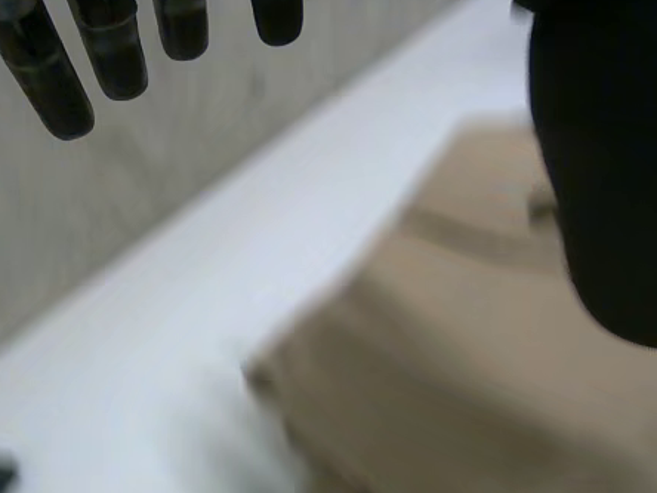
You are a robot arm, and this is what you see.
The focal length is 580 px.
### Is point (320, 102) nearer the camera than point (126, 258), or is it the reverse? Reply in plain English.
Between point (320, 102) and point (126, 258), the lens is nearest to point (126, 258).

### Say which is nearer to the lens: point (114, 317) or point (403, 98). Reply in plain English.
Comparing point (114, 317) with point (403, 98), the nearer to the camera is point (114, 317).

### Please verify whether the lens is less than 0.42 meters from point (101, 304). Answer yes or no.
No.

### Q: distance between point (258, 95) and point (320, 102)? Roughly is fine. Reply in plain English.
The Euclidean distance from point (258, 95) to point (320, 102) measures 0.09 meters.

### Say how far point (114, 317) is from point (88, 314). Roughly is fine. Reply in plain English.
The Euclidean distance from point (114, 317) to point (88, 314) measures 0.06 meters.

